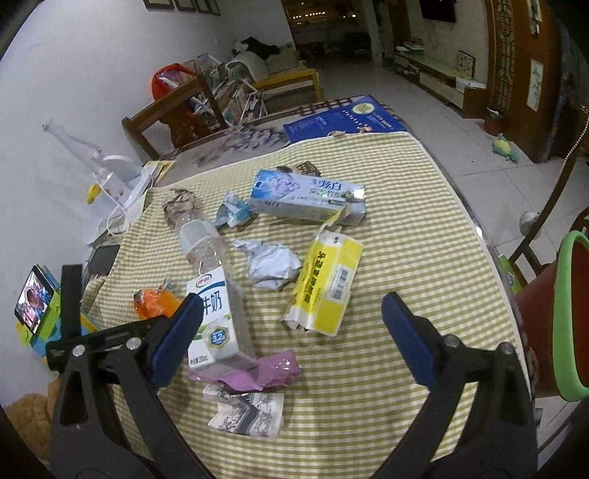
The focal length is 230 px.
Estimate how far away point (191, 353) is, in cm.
16.5
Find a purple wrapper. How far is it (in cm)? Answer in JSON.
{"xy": [256, 371], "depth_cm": 17.6}
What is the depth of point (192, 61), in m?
1.06
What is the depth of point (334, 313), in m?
0.22
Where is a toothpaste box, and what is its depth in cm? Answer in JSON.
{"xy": [309, 199], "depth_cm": 27.9}
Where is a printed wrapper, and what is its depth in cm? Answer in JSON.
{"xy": [247, 412], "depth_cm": 16.7}
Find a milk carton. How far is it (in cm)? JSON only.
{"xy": [213, 320], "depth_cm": 18.7}
